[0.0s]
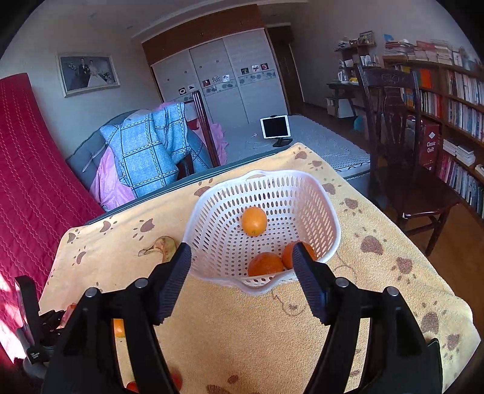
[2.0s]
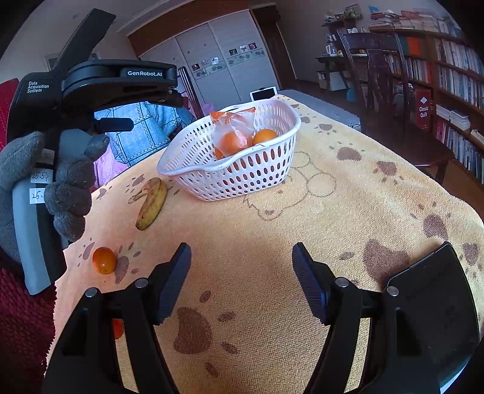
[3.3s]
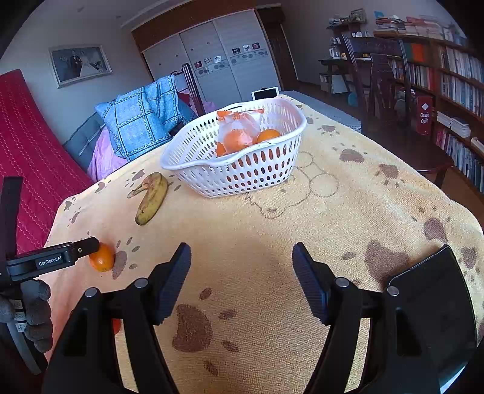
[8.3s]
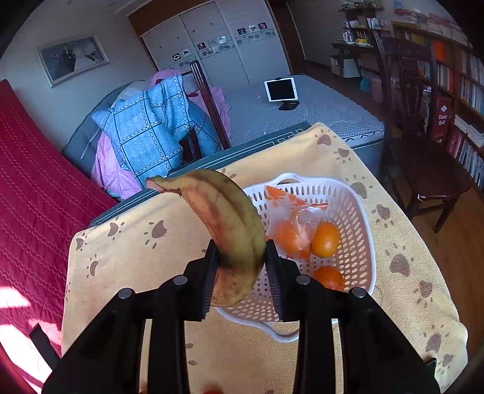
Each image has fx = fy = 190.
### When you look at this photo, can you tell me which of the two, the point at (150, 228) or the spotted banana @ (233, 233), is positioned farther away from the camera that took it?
The point at (150, 228).

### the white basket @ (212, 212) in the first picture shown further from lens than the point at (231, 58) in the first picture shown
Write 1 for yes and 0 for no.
0

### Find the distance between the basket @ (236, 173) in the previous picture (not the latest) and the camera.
I'd say 18 cm.

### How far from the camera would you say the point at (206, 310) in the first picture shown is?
I'd say 20 cm.

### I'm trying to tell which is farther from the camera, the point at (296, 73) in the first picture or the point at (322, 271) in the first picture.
I'd go with the point at (296, 73) in the first picture.

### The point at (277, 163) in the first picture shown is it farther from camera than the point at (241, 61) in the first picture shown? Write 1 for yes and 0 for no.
0

